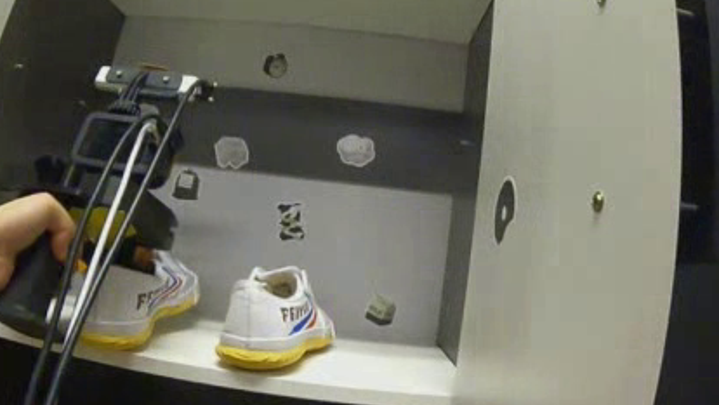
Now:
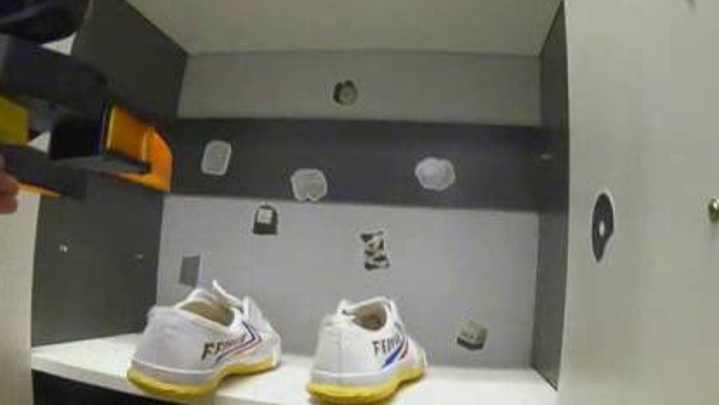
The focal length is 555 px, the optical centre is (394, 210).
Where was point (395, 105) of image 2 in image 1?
[324, 81]
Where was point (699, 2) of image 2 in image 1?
[608, 9]
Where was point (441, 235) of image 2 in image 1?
[358, 211]
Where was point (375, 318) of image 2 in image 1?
[286, 287]
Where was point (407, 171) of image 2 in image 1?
[329, 146]
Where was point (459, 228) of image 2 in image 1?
[375, 205]
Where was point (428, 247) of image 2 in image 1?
[343, 222]
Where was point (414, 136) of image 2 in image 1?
[339, 113]
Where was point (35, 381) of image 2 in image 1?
out of view
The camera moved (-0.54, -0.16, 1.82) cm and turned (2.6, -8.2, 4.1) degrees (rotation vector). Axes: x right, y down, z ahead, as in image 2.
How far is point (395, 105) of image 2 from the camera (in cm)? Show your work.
Same point in image 1: (324, 81)
Lens distortion: too large to triangulate
Depth by eye ~ 68.7 cm
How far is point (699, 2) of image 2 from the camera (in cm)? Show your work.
Same point in image 1: (608, 9)
Lens distortion: too large to triangulate
Depth by eye ~ 17.5 cm
